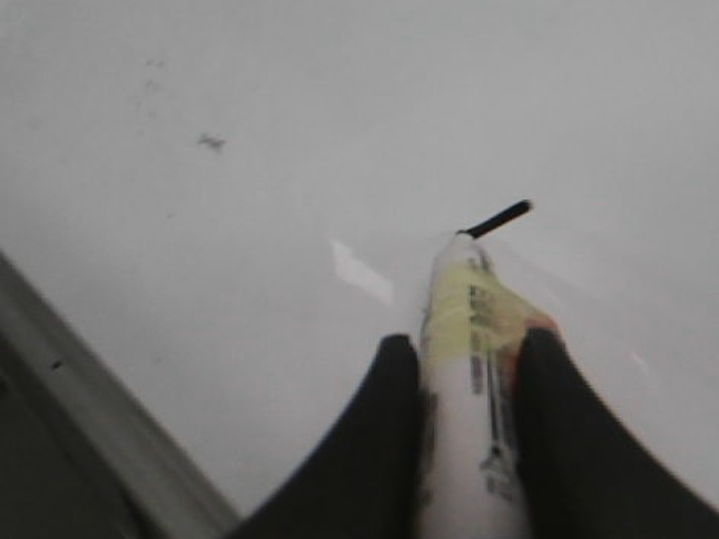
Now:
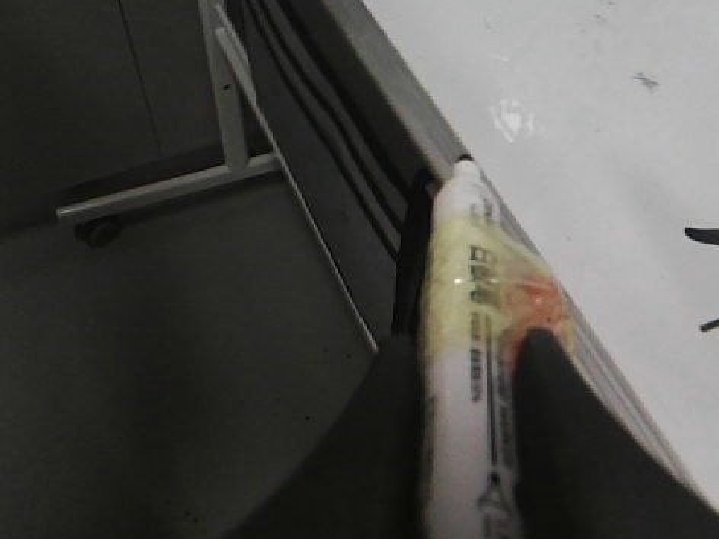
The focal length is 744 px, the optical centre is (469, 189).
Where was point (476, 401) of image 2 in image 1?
moved
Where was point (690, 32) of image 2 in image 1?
[247, 74]
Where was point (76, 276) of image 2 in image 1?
out of view
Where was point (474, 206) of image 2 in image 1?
moved
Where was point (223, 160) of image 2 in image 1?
out of view
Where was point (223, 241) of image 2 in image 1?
out of view
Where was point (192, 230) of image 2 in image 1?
out of view
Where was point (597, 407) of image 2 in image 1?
on the gripper
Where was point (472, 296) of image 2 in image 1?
moved
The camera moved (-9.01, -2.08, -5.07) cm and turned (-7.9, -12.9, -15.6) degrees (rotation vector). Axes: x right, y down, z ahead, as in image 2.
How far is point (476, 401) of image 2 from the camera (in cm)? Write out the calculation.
Match in image 1: it moved, so can't triangulate
Depth: about 9.8 cm
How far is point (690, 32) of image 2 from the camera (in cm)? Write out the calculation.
Match in image 1: (247, 74)
Lens distortion: small
Corrected for the turn = (247, 74) rotated by (7.9, 12.9, 15.6) degrees = (467, -61)
Parallax in x = 467 - 690 = -223 px
Pixels from centre = 467 - 469 = -2 px
Depth = (focal length * move right - pixels from centre * move ahead) / parallax = (744 * (-9.01) - (-2) * (-5.07)) / (-223) = (-6703.44 - 10.14) / (-223) = -6713.58 / (-223) = 30.1 cm
